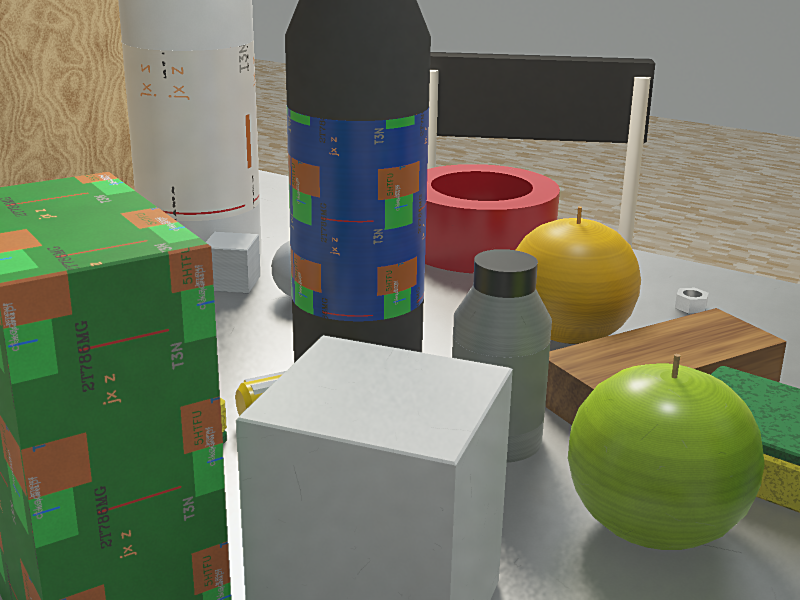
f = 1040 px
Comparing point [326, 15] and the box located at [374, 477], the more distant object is point [326, 15].
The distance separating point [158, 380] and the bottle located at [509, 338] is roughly 0.203 m.
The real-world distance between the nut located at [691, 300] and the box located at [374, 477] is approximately 0.397 m.
